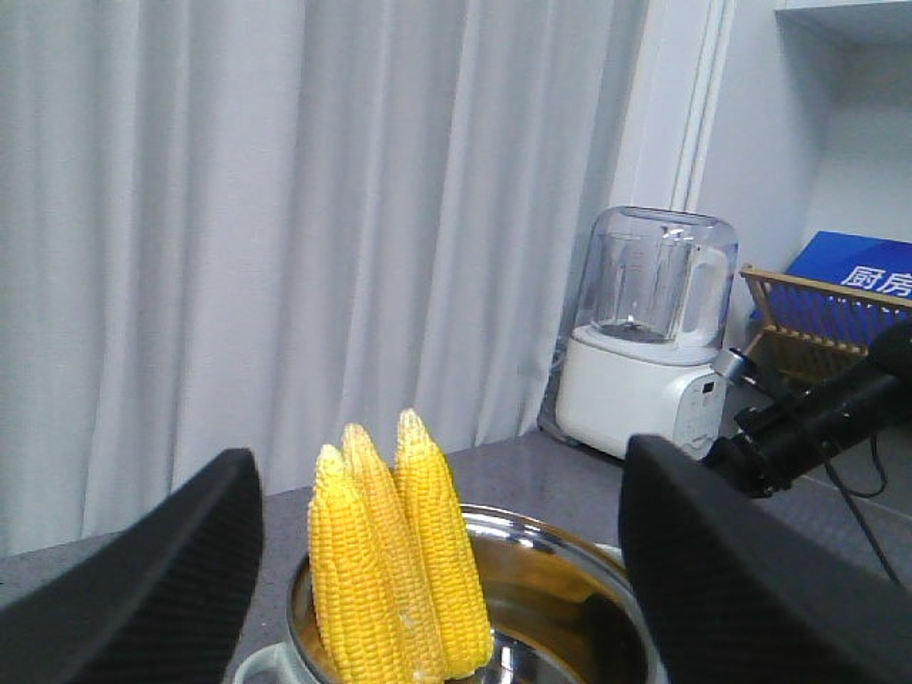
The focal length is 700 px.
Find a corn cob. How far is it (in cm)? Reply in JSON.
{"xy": [422, 473], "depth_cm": 50.3}
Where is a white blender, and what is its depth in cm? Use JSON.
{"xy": [644, 342], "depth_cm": 100.8}
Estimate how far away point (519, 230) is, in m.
0.962
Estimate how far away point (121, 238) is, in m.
0.632
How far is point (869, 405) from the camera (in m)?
0.580
